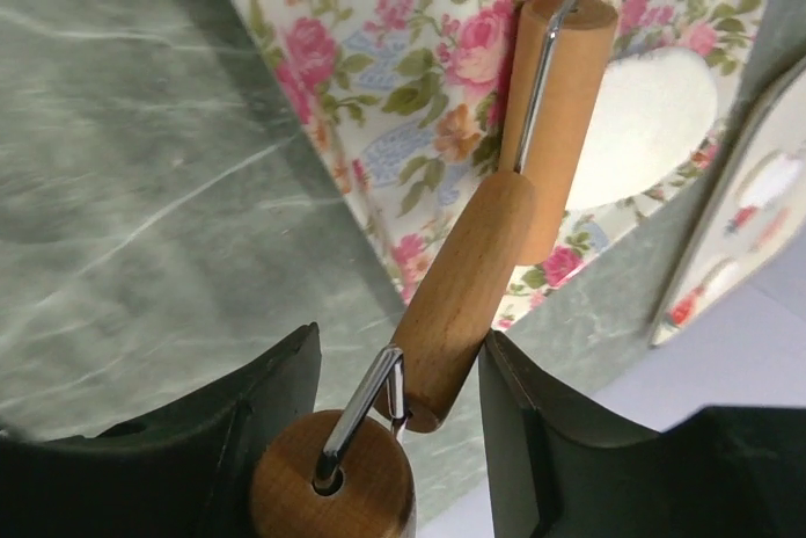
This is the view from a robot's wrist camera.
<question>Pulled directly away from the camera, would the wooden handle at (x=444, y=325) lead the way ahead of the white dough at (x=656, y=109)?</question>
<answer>no</answer>
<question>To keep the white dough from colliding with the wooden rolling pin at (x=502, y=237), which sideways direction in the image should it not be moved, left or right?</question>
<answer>left</answer>
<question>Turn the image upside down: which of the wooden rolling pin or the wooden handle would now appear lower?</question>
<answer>the wooden rolling pin</answer>
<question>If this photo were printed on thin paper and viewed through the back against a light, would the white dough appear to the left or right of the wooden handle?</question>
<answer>left</answer>
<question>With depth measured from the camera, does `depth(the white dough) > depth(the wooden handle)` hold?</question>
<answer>yes</answer>
